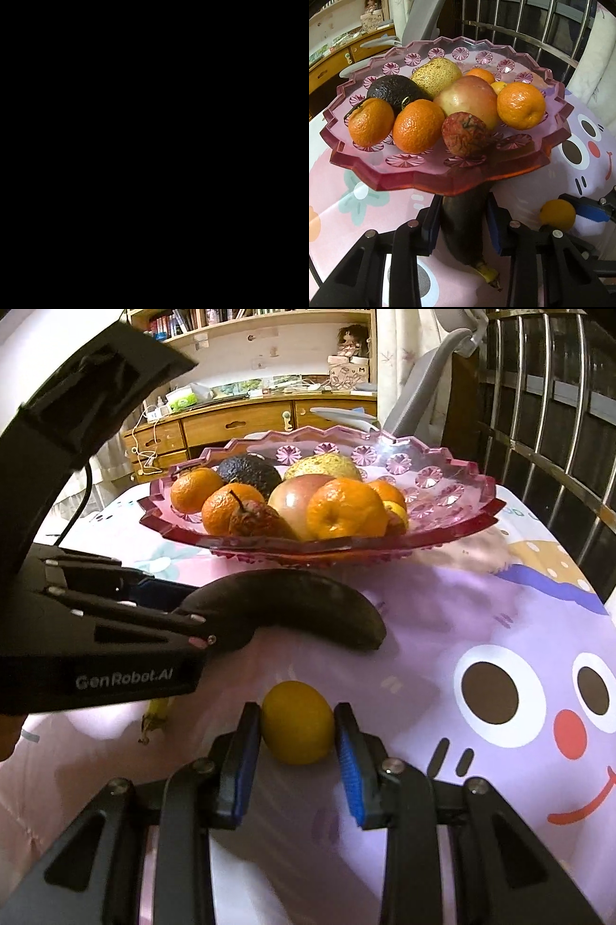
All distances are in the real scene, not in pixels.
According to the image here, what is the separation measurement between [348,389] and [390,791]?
61.27 inches

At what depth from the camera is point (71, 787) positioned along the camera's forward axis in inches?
3.96

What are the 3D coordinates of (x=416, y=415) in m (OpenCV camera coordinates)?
(0.211, -0.390, 0.431)

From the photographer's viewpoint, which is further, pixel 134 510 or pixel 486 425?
pixel 486 425

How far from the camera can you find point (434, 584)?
19.7 cm

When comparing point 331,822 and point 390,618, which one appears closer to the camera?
point 331,822

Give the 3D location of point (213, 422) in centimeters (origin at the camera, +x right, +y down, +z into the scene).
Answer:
(-38.4, -83.4, 97.8)

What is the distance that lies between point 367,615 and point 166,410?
61.46 inches

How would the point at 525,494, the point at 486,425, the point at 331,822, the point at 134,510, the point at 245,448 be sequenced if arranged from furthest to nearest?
the point at 486,425
the point at 525,494
the point at 134,510
the point at 245,448
the point at 331,822

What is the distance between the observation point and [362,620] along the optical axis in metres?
0.148

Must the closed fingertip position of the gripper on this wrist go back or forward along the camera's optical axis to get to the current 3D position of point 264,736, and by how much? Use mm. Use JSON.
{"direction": "back", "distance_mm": 23}

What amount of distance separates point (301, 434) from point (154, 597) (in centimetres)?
26.3

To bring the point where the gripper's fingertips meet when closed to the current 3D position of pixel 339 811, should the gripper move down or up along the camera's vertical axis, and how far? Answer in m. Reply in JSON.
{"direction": "down", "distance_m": 0.037}

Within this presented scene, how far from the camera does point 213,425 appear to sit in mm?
990

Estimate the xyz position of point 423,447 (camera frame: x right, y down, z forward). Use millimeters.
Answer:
(119, -177, 246)

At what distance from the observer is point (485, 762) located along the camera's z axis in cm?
10.9

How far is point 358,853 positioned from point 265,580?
14.5 cm

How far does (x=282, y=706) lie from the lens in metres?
0.105

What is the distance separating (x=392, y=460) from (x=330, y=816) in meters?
0.314

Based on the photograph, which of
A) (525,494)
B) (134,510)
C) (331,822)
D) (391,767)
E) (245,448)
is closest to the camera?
(391,767)

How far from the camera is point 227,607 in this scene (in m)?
0.155

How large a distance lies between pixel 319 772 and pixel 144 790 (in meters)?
0.077

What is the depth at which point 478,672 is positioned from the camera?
5.69 inches

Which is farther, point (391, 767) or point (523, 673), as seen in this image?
point (523, 673)

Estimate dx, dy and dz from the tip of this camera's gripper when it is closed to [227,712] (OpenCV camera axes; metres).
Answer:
(-0.037, 0.004, 0.011)

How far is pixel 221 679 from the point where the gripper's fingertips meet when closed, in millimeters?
52

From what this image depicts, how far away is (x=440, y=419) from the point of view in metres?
0.665
